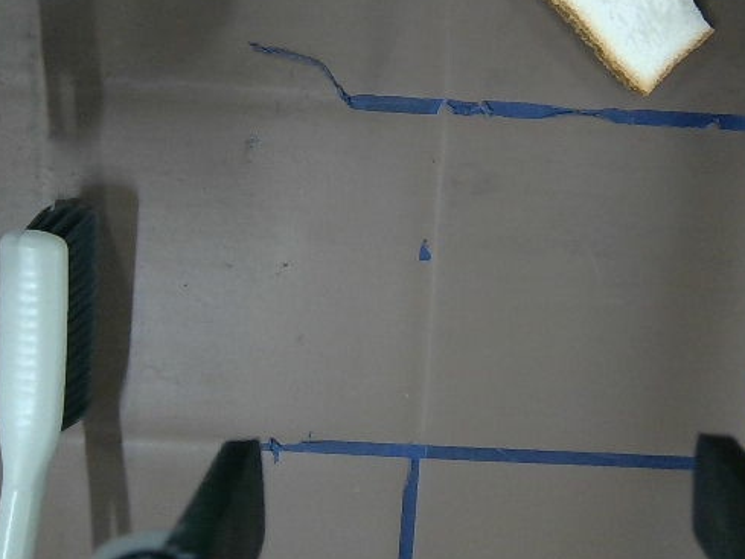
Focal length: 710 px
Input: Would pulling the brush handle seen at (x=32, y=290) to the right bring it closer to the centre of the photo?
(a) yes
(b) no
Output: a
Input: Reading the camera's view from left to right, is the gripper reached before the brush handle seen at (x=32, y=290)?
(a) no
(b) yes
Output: a
